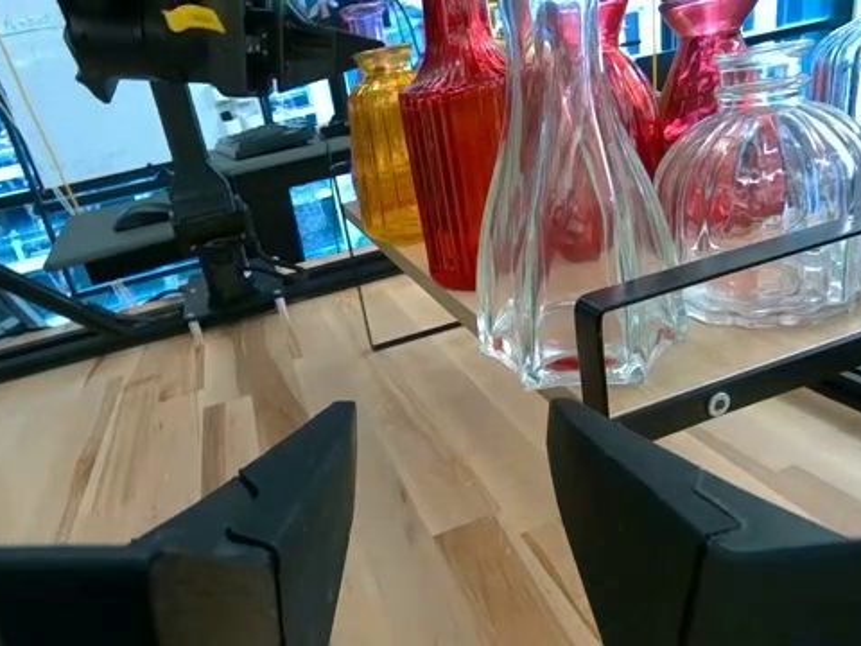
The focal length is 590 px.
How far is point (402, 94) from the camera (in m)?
0.254
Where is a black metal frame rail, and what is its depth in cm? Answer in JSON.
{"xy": [852, 350], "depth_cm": 17.0}
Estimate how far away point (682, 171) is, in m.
0.191
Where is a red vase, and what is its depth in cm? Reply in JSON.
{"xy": [454, 92], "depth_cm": 23.3}
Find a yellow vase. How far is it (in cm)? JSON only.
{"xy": [382, 180], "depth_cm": 35.7}
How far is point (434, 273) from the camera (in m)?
0.283
